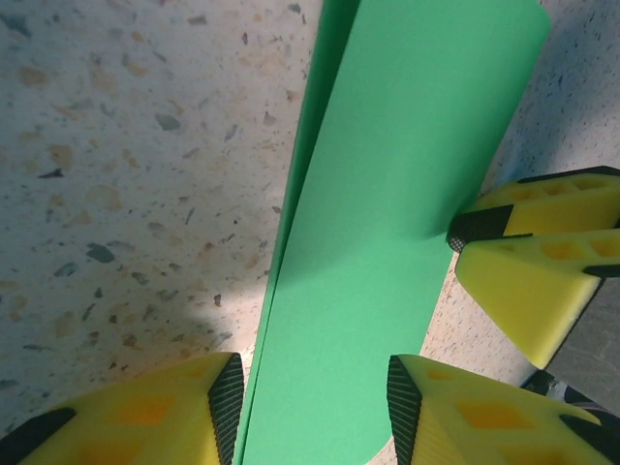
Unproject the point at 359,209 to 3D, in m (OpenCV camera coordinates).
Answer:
(0.015, -0.006, 0.110)

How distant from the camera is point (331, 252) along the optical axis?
0.109 metres

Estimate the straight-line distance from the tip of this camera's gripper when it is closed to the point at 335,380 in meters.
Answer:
0.051

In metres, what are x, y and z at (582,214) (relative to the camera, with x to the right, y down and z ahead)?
(0.101, -0.006, 0.139)

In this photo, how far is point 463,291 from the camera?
0.186 metres

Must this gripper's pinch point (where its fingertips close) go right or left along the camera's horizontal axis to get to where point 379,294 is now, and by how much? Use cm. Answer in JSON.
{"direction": "right", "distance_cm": 2.3}

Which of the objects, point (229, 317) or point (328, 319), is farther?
point (328, 319)

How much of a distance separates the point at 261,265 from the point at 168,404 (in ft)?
0.124

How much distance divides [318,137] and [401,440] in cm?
7.1

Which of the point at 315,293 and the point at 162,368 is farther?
the point at 315,293

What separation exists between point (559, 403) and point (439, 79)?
0.087 meters

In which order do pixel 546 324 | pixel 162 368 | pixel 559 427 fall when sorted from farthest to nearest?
pixel 546 324
pixel 162 368
pixel 559 427

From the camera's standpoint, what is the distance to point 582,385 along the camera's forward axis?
0.114 m

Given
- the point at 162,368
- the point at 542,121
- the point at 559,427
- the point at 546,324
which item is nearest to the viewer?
the point at 559,427

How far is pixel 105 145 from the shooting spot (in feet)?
0.202

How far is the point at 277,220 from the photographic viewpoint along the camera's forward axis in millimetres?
92

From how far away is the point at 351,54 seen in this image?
87mm

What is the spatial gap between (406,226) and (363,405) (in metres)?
0.084

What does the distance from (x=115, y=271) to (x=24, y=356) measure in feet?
0.068

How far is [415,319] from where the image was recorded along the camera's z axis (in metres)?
0.162

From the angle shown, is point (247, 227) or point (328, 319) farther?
point (328, 319)

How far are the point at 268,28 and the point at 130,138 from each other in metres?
0.033

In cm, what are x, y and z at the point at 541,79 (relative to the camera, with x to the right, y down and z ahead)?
(9.4, -6.2, 15.2)

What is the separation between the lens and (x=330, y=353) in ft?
0.425

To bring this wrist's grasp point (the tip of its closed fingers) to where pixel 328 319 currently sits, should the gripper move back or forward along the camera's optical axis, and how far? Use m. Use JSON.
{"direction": "forward", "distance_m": 0.028}

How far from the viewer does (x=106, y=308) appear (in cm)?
7.2

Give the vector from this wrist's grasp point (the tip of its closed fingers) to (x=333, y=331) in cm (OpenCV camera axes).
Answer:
(0.7, -0.1, 3.3)
